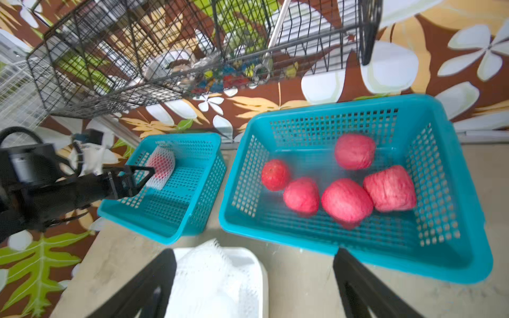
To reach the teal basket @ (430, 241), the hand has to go right.
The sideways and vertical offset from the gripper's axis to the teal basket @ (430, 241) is 25.2 cm right and 12.5 cm down.
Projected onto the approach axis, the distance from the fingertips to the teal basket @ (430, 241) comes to 11.9 cm.
